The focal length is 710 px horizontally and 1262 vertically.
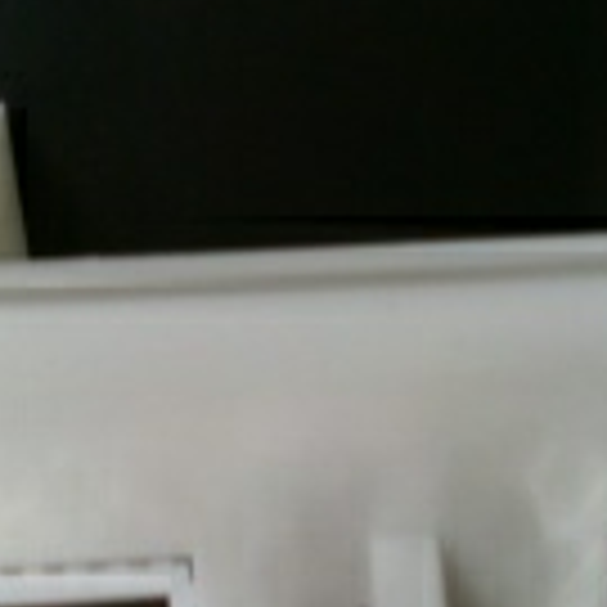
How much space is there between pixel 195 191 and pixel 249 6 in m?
0.023

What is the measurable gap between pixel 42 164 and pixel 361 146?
0.202 feet

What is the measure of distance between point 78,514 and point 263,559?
1.09 inches

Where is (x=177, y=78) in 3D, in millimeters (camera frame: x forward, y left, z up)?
(138, 24, 24)

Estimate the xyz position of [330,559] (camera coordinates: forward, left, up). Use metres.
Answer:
(0.110, -0.004, -0.022)

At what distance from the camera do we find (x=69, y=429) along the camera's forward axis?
10.7 cm

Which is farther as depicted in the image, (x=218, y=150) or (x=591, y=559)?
(x=218, y=150)

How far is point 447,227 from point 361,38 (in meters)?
0.028

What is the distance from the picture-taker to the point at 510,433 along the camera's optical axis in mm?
104

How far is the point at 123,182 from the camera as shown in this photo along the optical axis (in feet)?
0.466

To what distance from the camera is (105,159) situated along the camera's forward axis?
0.141m

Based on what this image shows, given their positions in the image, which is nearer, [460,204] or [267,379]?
[267,379]

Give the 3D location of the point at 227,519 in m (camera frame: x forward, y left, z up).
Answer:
(0.109, 0.012, -0.018)

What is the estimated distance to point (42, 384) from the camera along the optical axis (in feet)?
0.345

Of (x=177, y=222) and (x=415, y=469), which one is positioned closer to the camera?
(x=415, y=469)

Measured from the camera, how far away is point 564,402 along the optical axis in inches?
4.04

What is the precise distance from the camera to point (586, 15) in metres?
0.134

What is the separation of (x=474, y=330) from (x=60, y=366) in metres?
0.059

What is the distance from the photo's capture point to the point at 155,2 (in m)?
0.136

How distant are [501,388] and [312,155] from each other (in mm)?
52

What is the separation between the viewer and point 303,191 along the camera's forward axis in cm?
14.2
